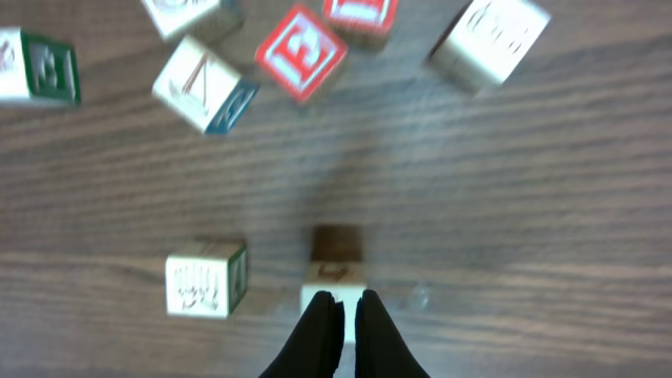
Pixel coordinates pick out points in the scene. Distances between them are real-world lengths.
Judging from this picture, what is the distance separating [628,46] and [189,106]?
0.683ft

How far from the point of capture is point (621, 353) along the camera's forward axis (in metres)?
0.184

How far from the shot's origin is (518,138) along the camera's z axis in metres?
0.172

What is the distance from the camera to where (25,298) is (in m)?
0.204

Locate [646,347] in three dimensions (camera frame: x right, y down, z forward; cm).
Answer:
(16.7, 8.5, 18.3)

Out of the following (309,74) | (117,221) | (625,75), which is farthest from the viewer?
(117,221)

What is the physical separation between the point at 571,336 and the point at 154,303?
0.774 ft

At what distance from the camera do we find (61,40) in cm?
18.0

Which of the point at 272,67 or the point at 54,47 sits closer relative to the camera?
the point at 272,67

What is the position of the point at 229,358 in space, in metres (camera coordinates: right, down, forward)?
(-0.064, 0.100, 0.200)

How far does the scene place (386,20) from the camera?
0.456 ft

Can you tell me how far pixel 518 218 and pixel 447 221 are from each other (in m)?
0.036

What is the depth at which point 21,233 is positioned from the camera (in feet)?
0.649

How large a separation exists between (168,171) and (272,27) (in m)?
0.095

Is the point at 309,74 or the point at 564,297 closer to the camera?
the point at 309,74

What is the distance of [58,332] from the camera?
206mm

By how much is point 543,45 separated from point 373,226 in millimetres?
123

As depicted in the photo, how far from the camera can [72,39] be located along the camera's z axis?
18.0 cm

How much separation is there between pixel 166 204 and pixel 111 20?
0.100m

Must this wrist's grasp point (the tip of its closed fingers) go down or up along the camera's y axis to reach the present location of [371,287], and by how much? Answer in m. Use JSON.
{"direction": "down", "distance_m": 0.020}

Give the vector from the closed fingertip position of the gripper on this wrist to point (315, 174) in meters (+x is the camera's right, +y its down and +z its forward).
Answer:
(-0.010, -0.042, 0.086)

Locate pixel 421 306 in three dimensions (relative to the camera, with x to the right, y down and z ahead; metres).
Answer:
(0.047, 0.064, 0.188)

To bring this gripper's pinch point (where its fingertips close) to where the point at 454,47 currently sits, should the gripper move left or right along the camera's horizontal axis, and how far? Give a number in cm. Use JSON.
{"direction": "right", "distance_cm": 4.9}

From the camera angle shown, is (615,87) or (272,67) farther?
(615,87)

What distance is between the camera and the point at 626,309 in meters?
0.181

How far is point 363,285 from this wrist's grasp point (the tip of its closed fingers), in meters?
0.066

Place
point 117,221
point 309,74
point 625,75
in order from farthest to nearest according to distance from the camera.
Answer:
point 117,221
point 625,75
point 309,74
